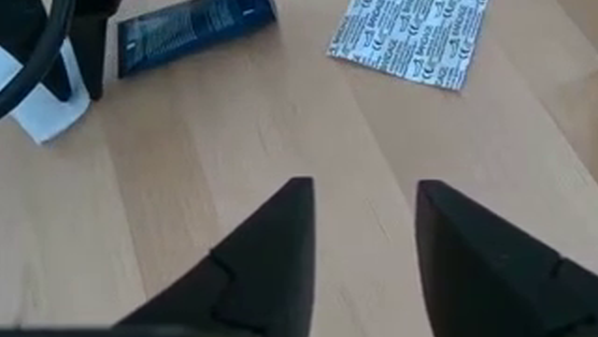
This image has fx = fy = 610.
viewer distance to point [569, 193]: 0.310 m
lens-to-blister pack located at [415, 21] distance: 0.362 m
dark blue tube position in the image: [193, 23]
